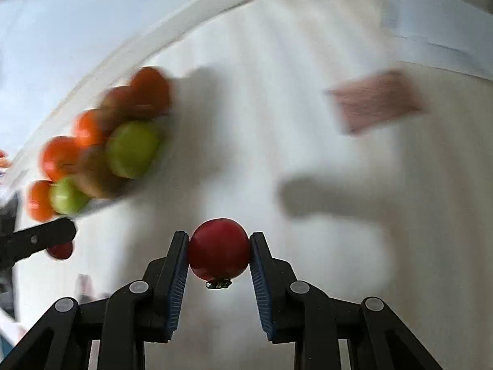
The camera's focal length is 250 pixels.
Scanning the image from right to left, is the small brown card near x=376, y=104 passed before the larger red fruit near x=219, y=253? yes
In 'from the camera, the small brown card near x=376, y=104 is on the ___ of the larger red fruit near x=219, y=253', which option is incorrect, left or right? left
